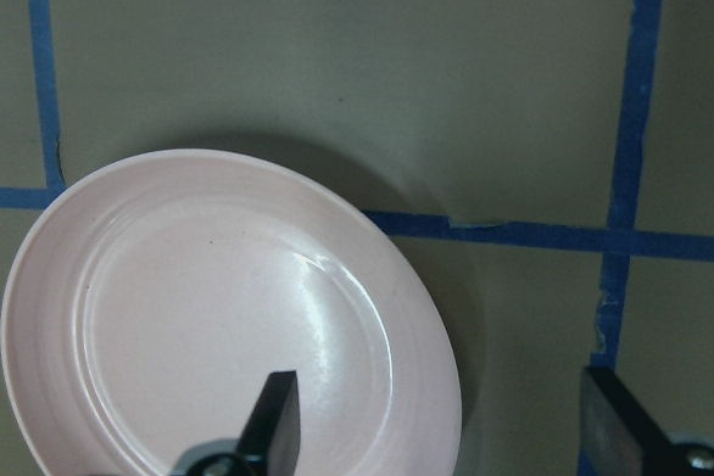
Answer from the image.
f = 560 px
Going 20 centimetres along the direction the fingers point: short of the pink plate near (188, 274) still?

no

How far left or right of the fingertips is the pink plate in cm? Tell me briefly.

Just about 10.3 centimetres left.

